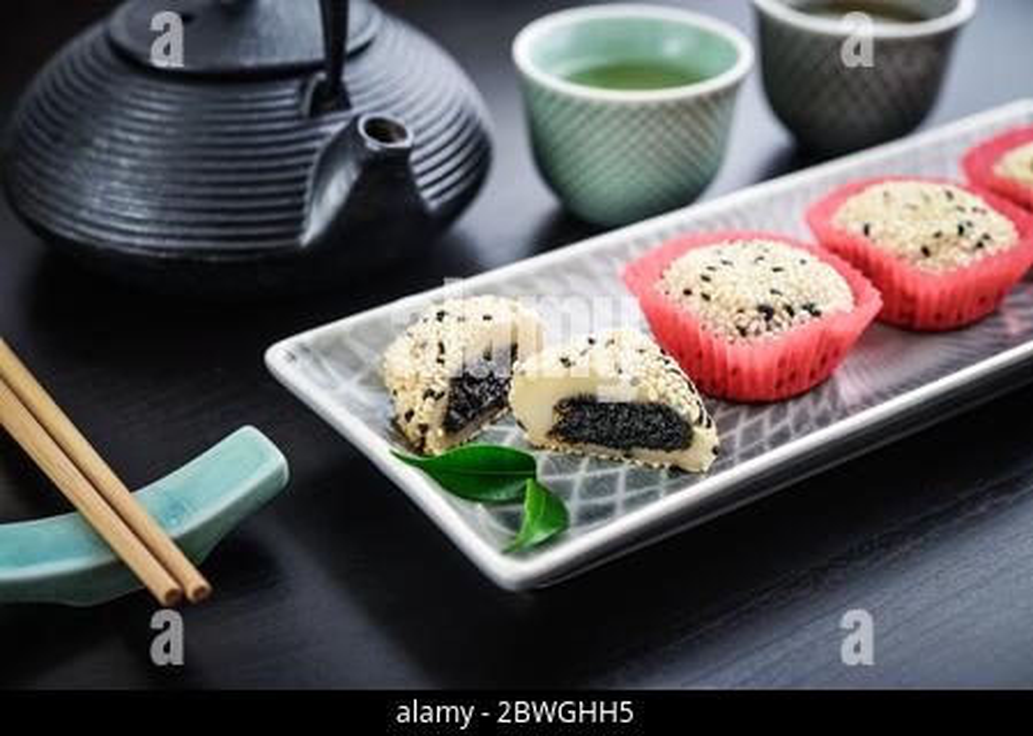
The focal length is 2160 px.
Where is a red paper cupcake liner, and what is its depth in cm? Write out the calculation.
Location: (760, 355)
Edges: (643, 309), (850, 348)
Size in pixels = sqrt((850 - 643)^2 + (348 - 309)^2) = 211 px
True size: about 4.6 cm
Depth = focal length * true size / size in pixels = 2160 * 4.6 / 211 = 47.1 cm
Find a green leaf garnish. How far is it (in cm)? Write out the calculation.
Location: (479, 472)
Edges: (392, 451), (534, 474)
Size in pixels = sqrt((534 - 392)^2 + (474 - 451)^2) = 144 px
True size: about 2.9 cm
Depth = focal length * true size / size in pixels = 2160 * 2.9 / 144 = 43.5 cm
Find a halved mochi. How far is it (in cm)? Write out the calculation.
Location: (613, 403)
Edges: (514, 376), (716, 431)
Size in pixels = sqrt((716 - 514)^2 + (431 - 376)^2) = 209 px
True size: about 4.4 cm
Depth = focal length * true size / size in pixels = 2160 * 4.4 / 209 = 45.5 cm
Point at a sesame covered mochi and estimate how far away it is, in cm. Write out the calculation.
Location: (751, 311)
Edges: (629, 288), (863, 330)
Size in pixels = sqrt((863 - 629)^2 + (330 - 288)^2) = 238 px
True size: about 5.3 cm
Depth = focal length * true size / size in pixels = 2160 * 5.3 / 238 = 48.1 cm
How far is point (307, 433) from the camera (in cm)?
47.2
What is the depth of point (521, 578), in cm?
40.8
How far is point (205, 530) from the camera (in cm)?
42.6
